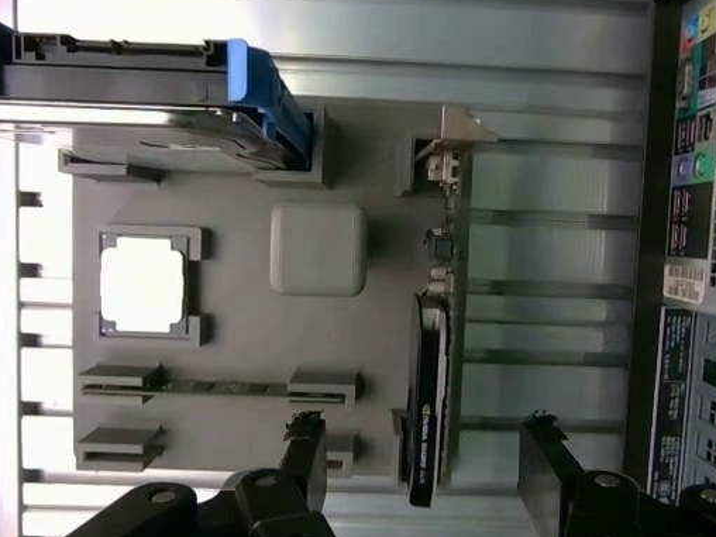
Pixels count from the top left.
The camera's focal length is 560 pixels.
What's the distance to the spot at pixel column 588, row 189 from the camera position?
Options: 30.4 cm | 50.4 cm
30.4 cm
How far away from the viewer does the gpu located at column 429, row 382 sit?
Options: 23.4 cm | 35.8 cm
23.4 cm
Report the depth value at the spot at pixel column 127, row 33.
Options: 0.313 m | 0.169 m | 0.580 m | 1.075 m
0.313 m
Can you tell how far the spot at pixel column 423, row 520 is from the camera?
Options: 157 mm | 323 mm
323 mm
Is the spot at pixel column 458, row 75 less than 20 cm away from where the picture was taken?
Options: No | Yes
No
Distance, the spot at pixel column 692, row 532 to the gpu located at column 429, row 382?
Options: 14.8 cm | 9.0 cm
14.8 cm
